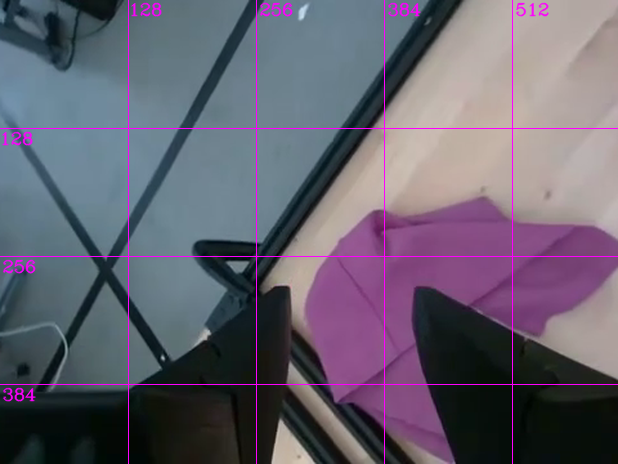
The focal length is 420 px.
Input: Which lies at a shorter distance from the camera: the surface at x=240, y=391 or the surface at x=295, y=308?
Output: The surface at x=240, y=391 is nearer.
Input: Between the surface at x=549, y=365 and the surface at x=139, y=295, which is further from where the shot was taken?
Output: Probably the surface at x=139, y=295.
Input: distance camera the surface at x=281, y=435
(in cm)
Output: I'd estimate 44.4 centimetres.
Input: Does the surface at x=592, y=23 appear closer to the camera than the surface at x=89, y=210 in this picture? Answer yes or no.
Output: Yes.
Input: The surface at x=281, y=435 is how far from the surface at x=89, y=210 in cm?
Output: Around 201.7 centimetres, point to point.
